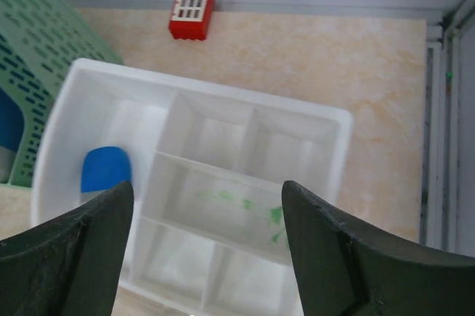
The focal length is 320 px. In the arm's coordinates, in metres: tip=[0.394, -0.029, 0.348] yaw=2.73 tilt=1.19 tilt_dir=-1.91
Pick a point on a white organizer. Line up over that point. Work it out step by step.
White organizer: pixel (216, 140)
Where the gripper would land: (237, 213)
Error right in the image ≈ -0.018 m
Error up in the image ≈ 0.067 m
Image right, in the arm's axes = (cos(yaw), sin(yaw)) = (cos(2.73), sin(2.73)) = (-0.916, 0.400)
Image up, in the arm's axes = (-sin(yaw), cos(yaw)) = (-0.400, -0.916)
Move = error right × image right + error up × image up = -0.018 × (-0.916, 0.400) + 0.067 × (-0.400, -0.916) = (-0.010, -0.069) m
Target = tip + move = (0.394, -0.029) + (-0.010, -0.069) = (0.384, -0.098) m
Length of the move = √((-0.010)² + (-0.069)²) = 0.070 m
Lined up before moving (within 0.02 m)? 0.070 ≥ 0.02, so no
